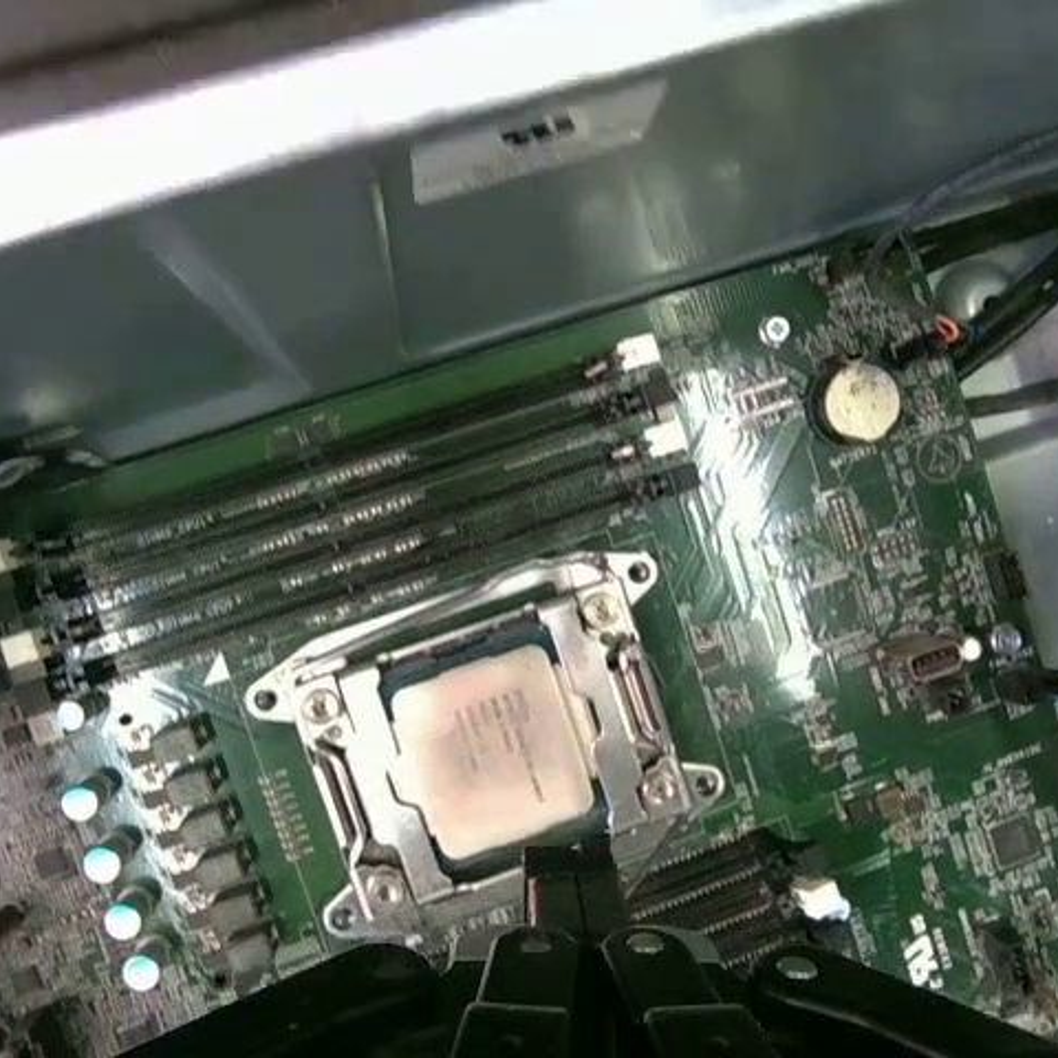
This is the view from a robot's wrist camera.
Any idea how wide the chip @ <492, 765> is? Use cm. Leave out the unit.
4.4
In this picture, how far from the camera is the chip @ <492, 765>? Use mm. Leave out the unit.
205
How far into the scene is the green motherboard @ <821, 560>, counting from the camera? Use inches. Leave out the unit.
8.7
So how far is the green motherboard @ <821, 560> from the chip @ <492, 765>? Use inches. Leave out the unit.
3.8
